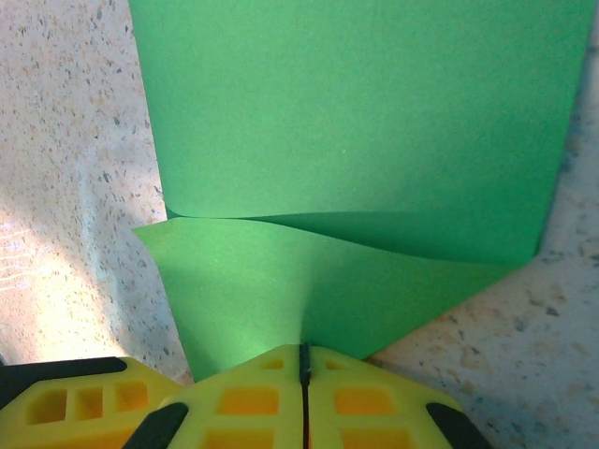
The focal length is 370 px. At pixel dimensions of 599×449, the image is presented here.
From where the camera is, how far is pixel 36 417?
105mm

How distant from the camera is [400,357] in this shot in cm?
7.6

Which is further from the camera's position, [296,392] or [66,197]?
[66,197]

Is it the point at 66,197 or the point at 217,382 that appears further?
the point at 66,197

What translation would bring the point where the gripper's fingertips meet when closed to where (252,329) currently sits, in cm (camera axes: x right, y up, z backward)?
(-1.5, 0.6, -1.1)

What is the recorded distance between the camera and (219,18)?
8.6cm

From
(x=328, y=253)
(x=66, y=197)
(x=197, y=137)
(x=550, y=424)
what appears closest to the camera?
(x=550, y=424)

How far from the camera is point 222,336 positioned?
114 millimetres

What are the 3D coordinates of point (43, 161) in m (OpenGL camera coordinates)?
(-0.135, 0.035, -0.190)

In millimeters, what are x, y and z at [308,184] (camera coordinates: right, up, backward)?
(2, 10, -82)

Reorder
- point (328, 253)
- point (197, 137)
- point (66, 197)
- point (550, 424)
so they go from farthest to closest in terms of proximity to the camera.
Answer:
point (66, 197), point (197, 137), point (328, 253), point (550, 424)

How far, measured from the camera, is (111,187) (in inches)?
5.72

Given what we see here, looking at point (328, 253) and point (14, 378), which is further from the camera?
point (14, 378)

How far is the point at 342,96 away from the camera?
72 mm

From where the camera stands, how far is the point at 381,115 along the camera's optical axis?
67mm

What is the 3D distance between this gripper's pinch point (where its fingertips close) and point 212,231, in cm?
4.5

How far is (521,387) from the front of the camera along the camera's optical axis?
0.204 ft

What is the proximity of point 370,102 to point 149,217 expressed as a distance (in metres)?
0.09

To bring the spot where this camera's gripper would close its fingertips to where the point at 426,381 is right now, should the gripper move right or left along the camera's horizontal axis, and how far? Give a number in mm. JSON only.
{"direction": "right", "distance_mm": 24}

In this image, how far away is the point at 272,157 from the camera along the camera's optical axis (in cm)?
8.7

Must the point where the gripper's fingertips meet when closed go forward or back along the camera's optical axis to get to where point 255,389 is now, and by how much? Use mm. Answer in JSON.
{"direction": "back", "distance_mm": 23}

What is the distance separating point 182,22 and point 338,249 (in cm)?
7.1

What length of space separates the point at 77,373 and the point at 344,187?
0.11 m

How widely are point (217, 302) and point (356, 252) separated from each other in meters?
0.05

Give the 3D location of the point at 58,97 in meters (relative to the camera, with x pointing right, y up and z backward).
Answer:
(-0.107, 0.058, -0.160)

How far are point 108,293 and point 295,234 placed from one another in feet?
0.42

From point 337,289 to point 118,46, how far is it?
0.352 ft
